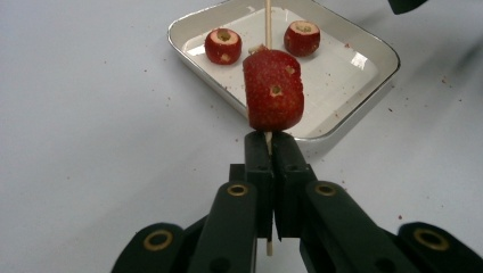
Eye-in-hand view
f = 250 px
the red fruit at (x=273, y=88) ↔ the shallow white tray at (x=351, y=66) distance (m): 0.168
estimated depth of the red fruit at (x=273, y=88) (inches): 3.1
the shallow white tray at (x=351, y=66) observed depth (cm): 21.5
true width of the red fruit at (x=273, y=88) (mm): 19
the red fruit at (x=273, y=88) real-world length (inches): 1.1
